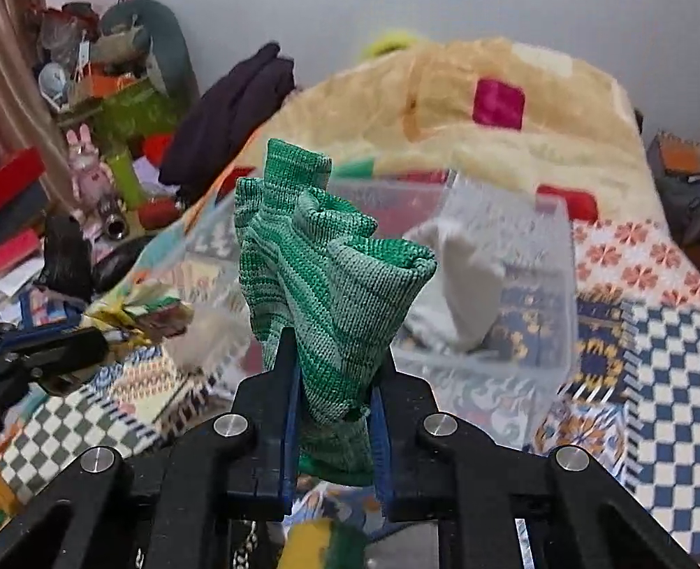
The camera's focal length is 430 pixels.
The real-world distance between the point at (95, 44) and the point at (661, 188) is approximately 226.0 cm.
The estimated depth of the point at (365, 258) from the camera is 8.4 cm.
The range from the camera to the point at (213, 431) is 7.6 cm.
